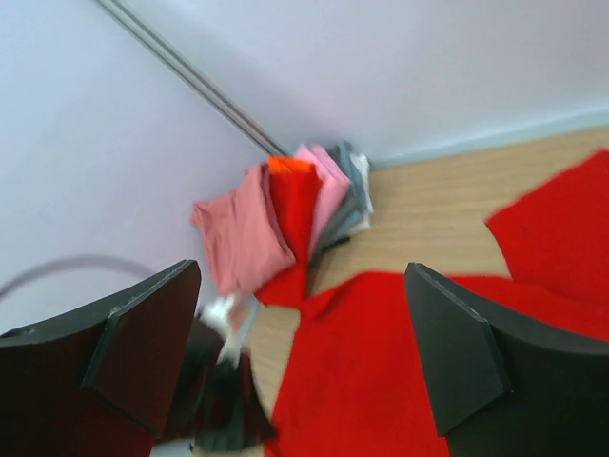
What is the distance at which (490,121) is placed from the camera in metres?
0.58

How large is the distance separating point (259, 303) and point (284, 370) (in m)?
0.19

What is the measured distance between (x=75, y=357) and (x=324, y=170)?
59.9 centimetres

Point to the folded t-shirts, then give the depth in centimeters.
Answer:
[286, 214], 63.0 centimeters

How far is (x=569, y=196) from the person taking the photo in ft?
1.47

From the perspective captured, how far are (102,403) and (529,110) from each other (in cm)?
62.5

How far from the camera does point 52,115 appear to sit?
2.023 ft

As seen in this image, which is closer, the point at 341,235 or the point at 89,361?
the point at 89,361

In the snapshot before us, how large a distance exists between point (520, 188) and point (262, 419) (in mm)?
439

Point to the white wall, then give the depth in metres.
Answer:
(428, 67), 0.544 metres

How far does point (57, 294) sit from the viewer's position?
2.025 feet

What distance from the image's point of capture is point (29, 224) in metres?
0.59

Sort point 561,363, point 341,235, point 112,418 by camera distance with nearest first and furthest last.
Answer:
point 561,363 → point 112,418 → point 341,235

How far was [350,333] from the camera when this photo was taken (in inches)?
22.45

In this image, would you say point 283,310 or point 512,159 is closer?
point 512,159

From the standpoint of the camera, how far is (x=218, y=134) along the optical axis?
815 millimetres

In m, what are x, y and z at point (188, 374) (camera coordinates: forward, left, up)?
(0.281, 0.089, -0.111)

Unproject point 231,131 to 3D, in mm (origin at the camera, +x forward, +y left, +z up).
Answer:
(837, 167, 216)

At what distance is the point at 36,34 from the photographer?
1.985ft
